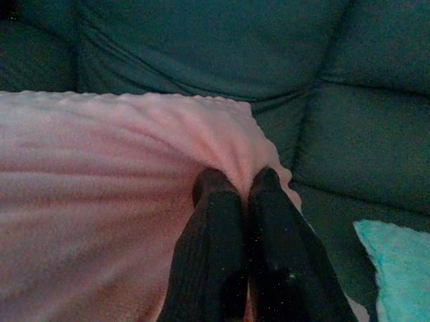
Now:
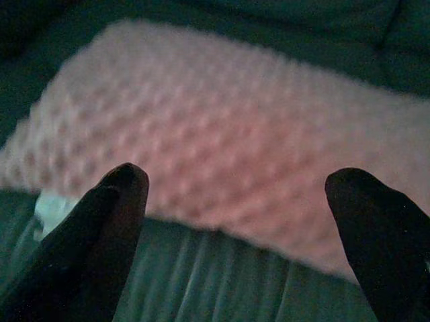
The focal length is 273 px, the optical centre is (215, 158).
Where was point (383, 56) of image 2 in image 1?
hidden
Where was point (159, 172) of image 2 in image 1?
out of view
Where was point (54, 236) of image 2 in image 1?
on the gripper
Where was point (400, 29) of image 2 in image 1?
[292, 170]
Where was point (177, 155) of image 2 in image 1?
out of view
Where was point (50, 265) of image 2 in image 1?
on the gripper
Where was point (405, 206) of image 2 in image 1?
on the gripper
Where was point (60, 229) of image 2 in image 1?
on the gripper
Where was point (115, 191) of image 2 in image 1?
on the gripper
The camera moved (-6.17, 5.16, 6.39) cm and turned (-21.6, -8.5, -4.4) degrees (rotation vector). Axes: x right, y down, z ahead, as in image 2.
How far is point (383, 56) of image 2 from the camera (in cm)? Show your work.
Same point in image 1: hidden, so can't triangulate
Depth by eye ≈ 45.7 cm
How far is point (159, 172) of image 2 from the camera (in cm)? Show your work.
Same point in image 1: out of view, so can't triangulate
Depth by eye ≈ 18.0 cm
